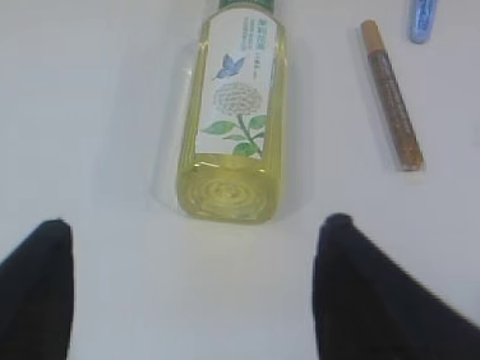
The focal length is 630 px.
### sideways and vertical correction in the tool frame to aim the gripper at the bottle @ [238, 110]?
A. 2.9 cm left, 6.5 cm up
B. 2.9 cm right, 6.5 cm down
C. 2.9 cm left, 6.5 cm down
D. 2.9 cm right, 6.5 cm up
B.

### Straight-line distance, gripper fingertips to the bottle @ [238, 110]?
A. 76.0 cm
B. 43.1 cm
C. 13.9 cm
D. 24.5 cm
D.

